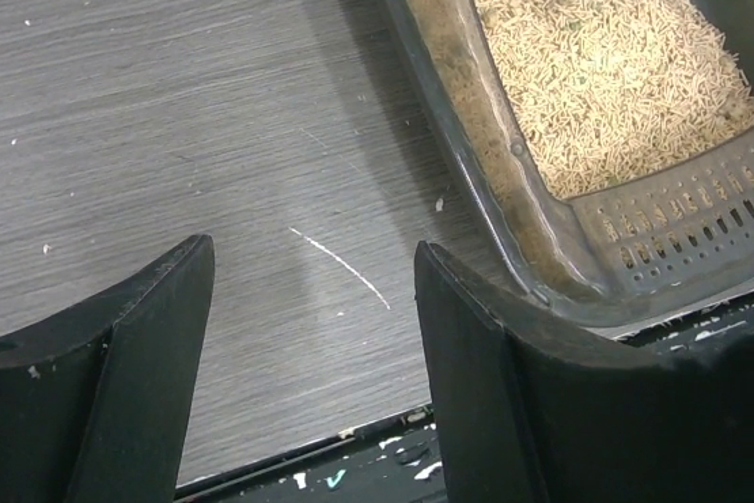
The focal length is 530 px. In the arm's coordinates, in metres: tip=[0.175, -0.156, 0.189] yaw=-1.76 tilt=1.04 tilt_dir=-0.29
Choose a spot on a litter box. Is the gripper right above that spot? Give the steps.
Litter box: at (628, 254)
Where the gripper would land: (267, 259)
Gap right in the image ≈ 0.177 m
Gap up in the image ≈ 0.002 m
Image right, in the arm's axes = (cos(yaw), sin(yaw)) = (cos(-1.76), sin(-1.76)) = (-0.188, -0.982)
Image up, in the arm's axes = (-sin(yaw), cos(yaw)) = (0.982, -0.188)
Move = gap right × image right + gap up × image up = 0.177 × (-0.188, -0.982) + 0.002 × (0.982, -0.188) = (-0.031, -0.174) m
New position = tip + move = (0.175, -0.156) + (-0.031, -0.174) = (0.144, -0.330) m
Distance to move = √((-0.031)² + (-0.174)²) = 0.177 m
Lined up (within 0.02 m)? 0.177 ≥ 0.02, so no
